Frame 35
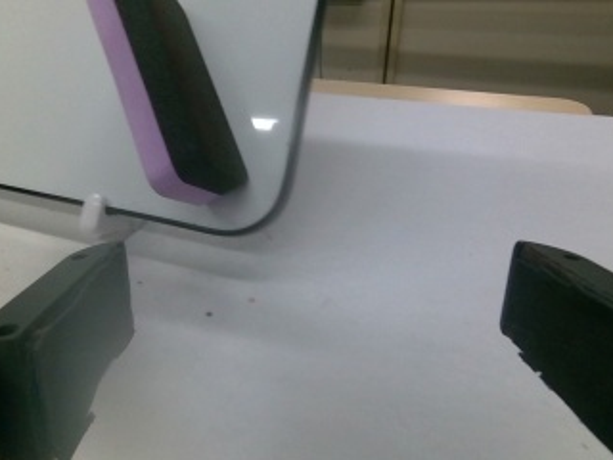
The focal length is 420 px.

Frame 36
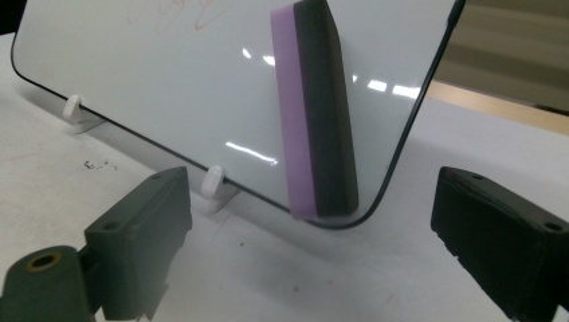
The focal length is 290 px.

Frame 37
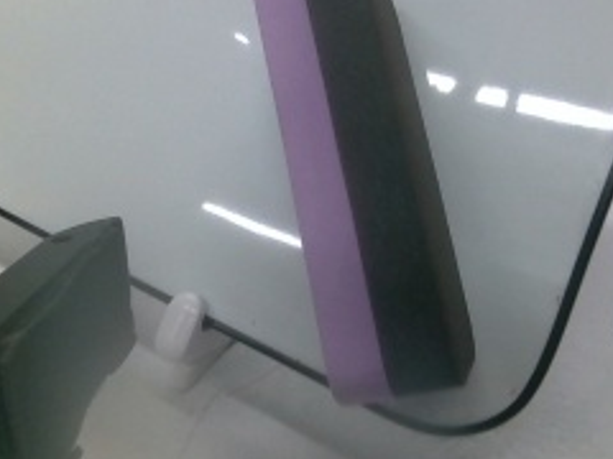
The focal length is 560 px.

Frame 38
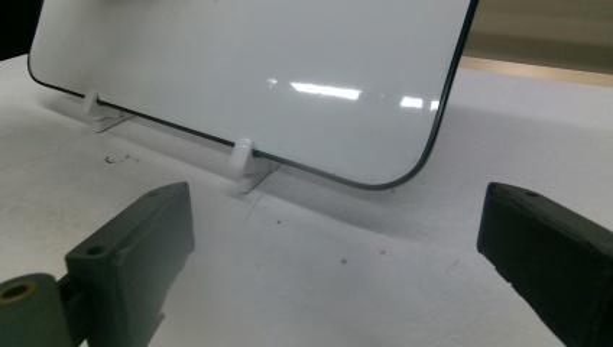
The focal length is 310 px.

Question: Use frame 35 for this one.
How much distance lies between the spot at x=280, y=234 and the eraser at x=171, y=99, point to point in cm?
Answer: 10.6 cm

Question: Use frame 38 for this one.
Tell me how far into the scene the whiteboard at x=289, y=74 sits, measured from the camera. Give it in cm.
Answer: 19.0 cm

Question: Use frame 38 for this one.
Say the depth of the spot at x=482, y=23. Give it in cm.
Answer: 124.1 cm

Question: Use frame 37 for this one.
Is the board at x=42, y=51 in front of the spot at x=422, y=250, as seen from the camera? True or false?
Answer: false

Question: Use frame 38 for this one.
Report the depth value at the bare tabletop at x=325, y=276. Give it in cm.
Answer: 15.8 cm

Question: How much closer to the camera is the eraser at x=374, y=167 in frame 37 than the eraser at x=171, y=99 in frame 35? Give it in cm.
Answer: 4.7 cm

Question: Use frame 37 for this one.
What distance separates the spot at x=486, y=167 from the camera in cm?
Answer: 15.4 cm

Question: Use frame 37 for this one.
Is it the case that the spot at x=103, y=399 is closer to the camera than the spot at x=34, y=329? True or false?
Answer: false

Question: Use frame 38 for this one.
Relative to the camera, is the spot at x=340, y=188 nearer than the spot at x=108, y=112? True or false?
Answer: true

